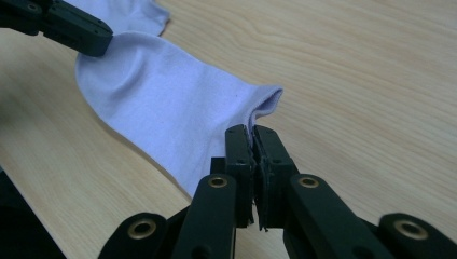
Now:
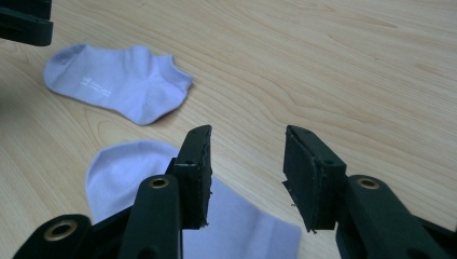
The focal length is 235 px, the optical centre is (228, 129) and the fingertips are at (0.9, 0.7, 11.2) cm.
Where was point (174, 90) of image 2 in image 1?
[153, 25]
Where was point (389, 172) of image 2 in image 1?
[329, 81]
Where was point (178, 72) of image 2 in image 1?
[157, 8]
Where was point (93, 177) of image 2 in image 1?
[83, 73]
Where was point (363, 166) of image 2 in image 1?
[308, 78]
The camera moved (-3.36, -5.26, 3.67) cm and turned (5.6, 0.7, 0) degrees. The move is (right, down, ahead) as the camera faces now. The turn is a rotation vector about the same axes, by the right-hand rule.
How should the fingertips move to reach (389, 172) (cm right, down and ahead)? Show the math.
Match in image 1: (329, 81)
Lens distortion: small
With the camera's turn undone = (329, 81) rotated by (-5.6, -0.7, 0) degrees = (324, 105)
Disparity in y = 105 − 172 = -67 px
Pixels from centre = 105 − 129 = -24 px
Depth = (focal length × move down − pixels from centre × move ahead) ÷ disparity = (235 × (-5.26) − (-24) × 3.67) ÷ (-67) = (-1236.1 − (-88.08)) ÷ (-67) = -1148.02 ÷ (-67) = 17.1 cm
Right of the camera = (x − centre x) × depth ÷ focal length = (389 − 228) × 17.1 ÷ 235 = 11.7 cm
Down from the camera = (y − centre y) × depth ÷ focal length = (172 − 129) × 17.1 ÷ 235 = 3.1 cm
From the fingertips = (right, down, depth) − fingertips = (11.7, 3.1, 17.1) − (0.9, 0.7, 11.2) = (10.8, 2.4, 5.9) cm
Would closing now pinch that exact spot? no
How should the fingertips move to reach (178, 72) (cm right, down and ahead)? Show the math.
Match in image 1: (157, 8)
Lens distortion: small
With the camera's turn undone = (157, 8) rotated by (-5.6, -0.7, 0) degrees = (157, 35)
Disparity in y = 35 − 72 = -37 px
Pixels from centre = 35 − 129 = -94 px
Depth = (focal length × move down − pixels from centre × move ahead) ÷ disparity = (235 × (-5.26) − (-94) × 3.67) ÷ (-37) = (-1236.1 − (-344.98)) ÷ (-37) = -891.12 ÷ (-37) = 24.1 cm
Right of the camera = (x − centre x) × depth ÷ focal length = (178 − 228) × 24.1 ÷ 235 = -5.1 cm
Down from the camera = (y − centre y) × depth ÷ focal length = (72 − 129) × 24.1 ÷ 235 = -5.8 cm
From the fingertips = (right, down, depth) − fingertips = (-5.1, -5.8, 24.1) − (0.9, 0.7, 11.2) = (-6.0, -6.5, 12.9) cm
Would closing now pinch that exact spot? no
